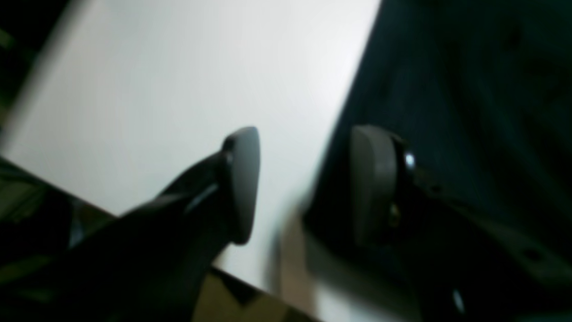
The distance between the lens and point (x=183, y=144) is 6.8 inches.
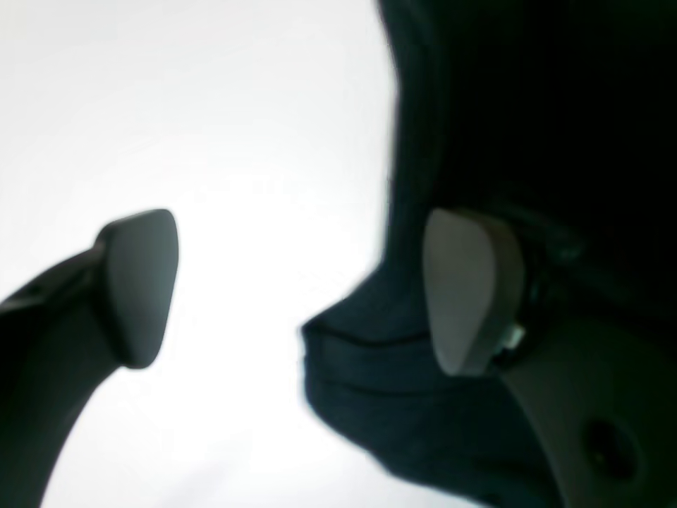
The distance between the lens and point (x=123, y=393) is 11.1 inches.
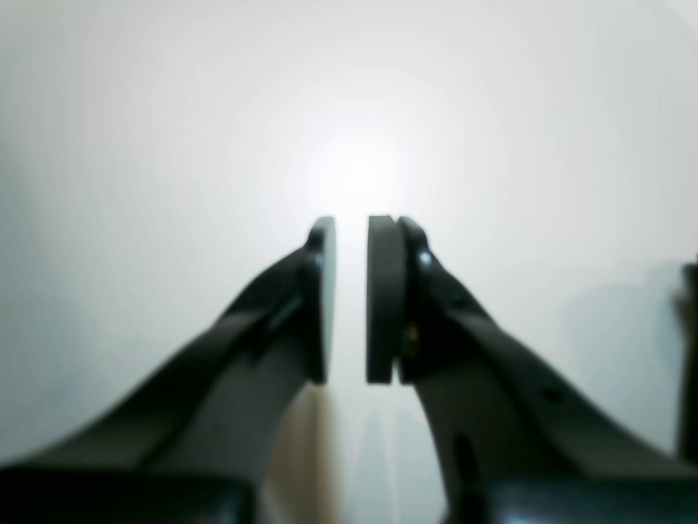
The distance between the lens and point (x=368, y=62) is 9.1 inches.
